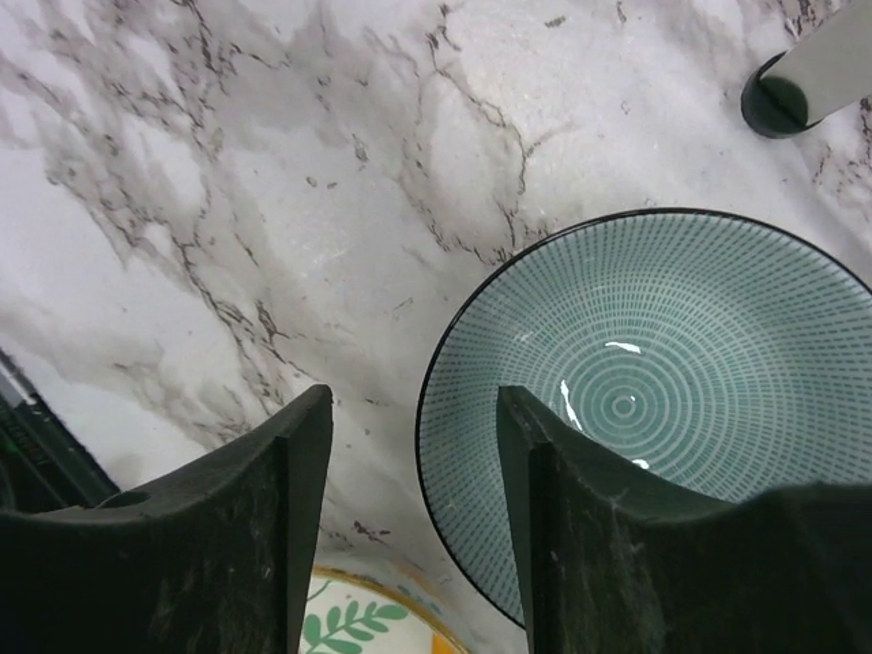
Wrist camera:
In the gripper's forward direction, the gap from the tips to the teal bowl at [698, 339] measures 0.013 metres.
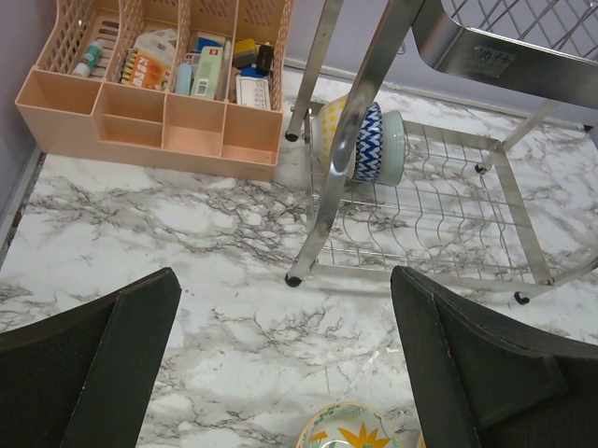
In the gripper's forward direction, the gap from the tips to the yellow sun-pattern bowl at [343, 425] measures 0.013 metres.
